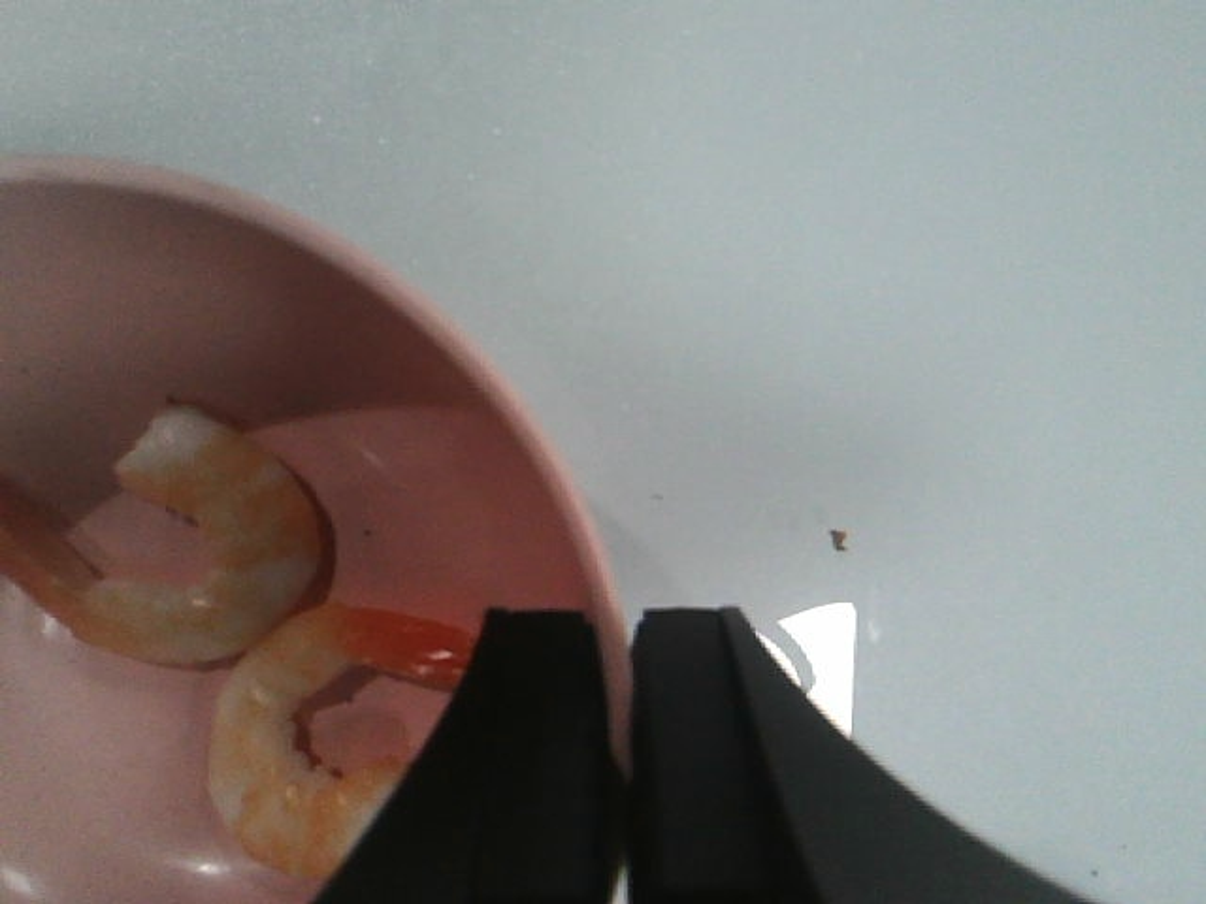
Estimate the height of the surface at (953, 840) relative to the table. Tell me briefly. Relative to the table, the height of the surface at (953, 840) is 0.100 m.
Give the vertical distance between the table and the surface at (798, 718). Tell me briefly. The surface at (798, 718) is 0.083 m above the table.
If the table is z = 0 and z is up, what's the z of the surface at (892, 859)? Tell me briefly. Measured up from the table, the surface at (892, 859) is at 0.102 m.
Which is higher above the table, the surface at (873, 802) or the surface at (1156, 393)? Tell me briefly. The one that's higher is the surface at (873, 802).
